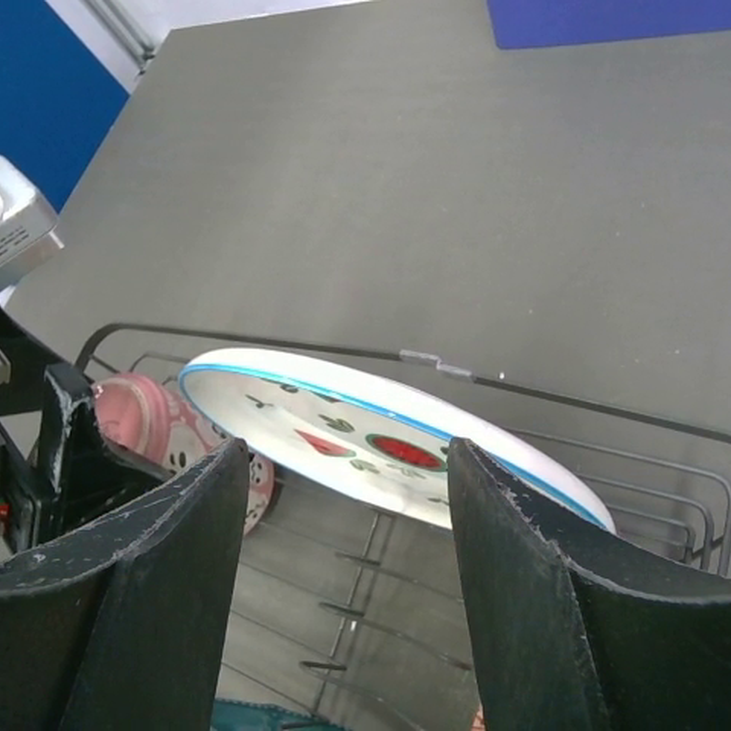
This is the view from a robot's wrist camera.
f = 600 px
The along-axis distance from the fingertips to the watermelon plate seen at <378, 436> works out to 70 mm.
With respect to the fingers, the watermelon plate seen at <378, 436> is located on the right.
